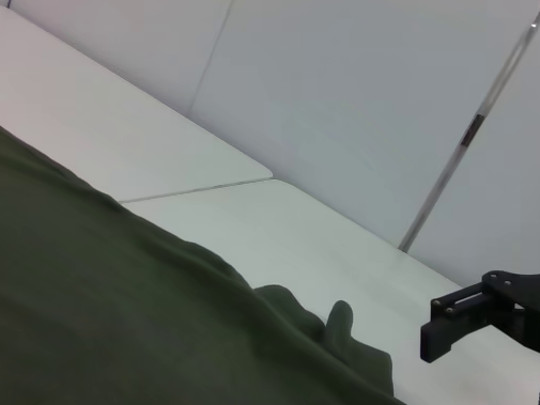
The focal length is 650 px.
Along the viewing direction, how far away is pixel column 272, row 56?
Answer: 929 millimeters.
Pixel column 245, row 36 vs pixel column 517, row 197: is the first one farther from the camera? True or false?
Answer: True.
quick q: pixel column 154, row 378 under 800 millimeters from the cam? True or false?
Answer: True.
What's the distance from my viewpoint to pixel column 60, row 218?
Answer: 526 millimeters.
